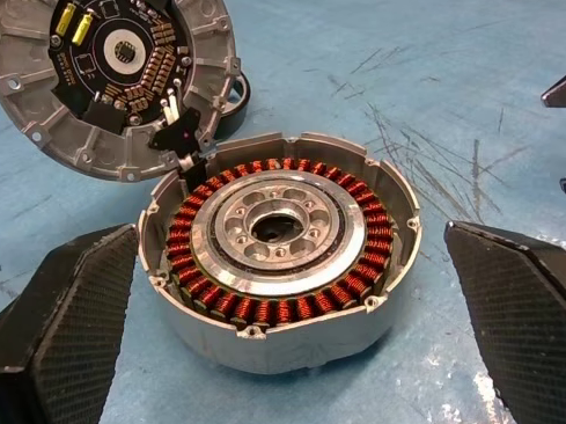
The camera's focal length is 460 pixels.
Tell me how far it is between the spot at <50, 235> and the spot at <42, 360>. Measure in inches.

6 in

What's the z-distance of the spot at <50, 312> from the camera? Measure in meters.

0.07 m

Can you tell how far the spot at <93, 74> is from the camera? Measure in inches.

6 in

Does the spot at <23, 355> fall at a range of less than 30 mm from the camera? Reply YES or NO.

NO

